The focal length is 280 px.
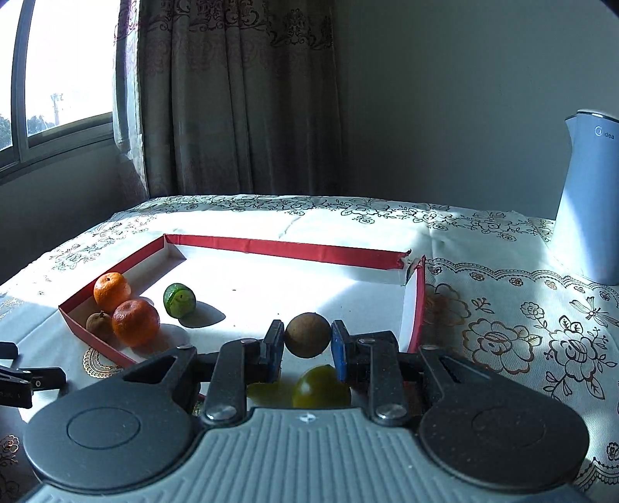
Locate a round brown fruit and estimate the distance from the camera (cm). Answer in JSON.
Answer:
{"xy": [308, 334], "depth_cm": 12.2}

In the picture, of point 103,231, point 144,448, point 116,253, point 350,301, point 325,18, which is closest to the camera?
point 144,448

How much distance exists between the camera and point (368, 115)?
1.091 meters

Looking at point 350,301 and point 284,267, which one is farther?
point 284,267

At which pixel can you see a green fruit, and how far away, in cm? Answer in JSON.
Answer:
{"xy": [178, 300], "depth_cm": 24.0}

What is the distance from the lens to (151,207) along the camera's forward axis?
0.619 m

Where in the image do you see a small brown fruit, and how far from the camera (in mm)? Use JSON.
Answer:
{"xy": [98, 324], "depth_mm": 206}

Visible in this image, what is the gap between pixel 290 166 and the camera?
3.619 feet

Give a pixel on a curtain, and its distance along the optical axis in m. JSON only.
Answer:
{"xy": [240, 96], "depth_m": 0.809}

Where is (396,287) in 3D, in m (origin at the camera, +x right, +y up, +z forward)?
(0.088, -0.029, 0.274)

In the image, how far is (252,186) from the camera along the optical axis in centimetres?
96.4

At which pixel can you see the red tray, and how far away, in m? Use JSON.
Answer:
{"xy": [286, 248], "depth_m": 0.309}

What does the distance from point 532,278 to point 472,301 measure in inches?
4.47

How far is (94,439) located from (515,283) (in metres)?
0.365

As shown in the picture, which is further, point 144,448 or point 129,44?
point 129,44

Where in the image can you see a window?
(57, 69)

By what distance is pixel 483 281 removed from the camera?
279 millimetres

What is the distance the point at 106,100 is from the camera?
0.699 metres

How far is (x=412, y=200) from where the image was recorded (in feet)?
3.653

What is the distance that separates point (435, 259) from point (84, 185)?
37.91 inches

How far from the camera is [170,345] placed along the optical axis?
8.61 inches

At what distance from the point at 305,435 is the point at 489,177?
1.116 meters

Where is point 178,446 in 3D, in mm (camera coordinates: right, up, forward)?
(-24, -36, 43)
